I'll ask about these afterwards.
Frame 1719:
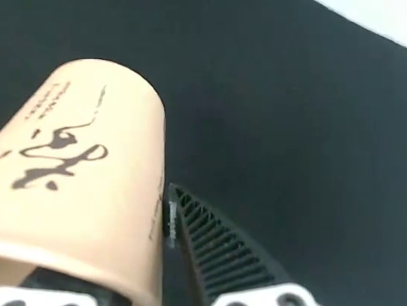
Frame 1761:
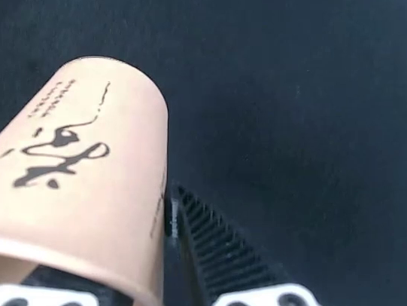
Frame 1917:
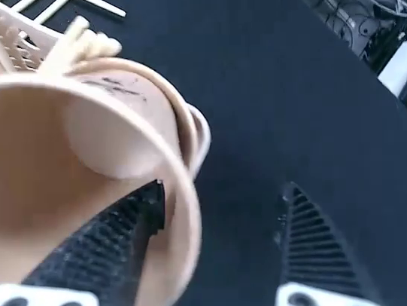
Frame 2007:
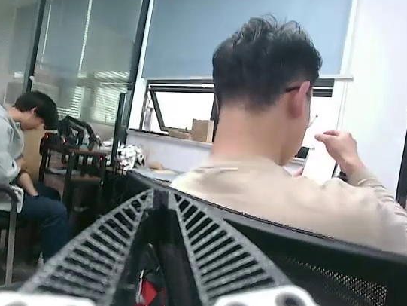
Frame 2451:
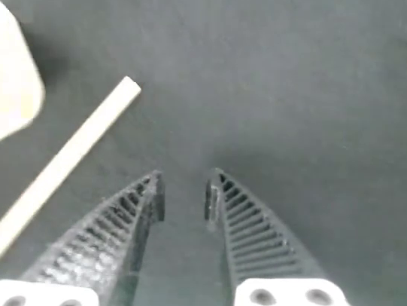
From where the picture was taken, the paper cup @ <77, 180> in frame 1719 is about 9.8 centimetres away.
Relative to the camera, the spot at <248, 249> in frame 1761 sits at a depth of 10.1 centimetres.
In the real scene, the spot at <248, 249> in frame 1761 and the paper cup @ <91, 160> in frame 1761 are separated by 5.4 centimetres, point to point.
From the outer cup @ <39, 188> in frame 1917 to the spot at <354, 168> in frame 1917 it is 35.1 centimetres.
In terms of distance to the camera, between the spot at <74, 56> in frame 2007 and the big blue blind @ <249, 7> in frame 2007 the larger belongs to the spot at <74, 56> in frame 2007.
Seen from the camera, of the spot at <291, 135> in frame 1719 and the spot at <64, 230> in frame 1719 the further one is the spot at <291, 135> in frame 1719.
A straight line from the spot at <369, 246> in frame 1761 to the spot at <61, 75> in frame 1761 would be 35.6 centimetres long.
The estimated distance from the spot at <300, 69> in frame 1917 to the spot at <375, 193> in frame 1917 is 16.9 centimetres.
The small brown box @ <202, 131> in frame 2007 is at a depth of 273.0 centimetres.
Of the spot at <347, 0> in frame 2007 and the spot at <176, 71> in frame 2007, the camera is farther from the spot at <176, 71> in frame 2007.
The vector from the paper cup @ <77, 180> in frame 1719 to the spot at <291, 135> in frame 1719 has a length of 30.2 centimetres.
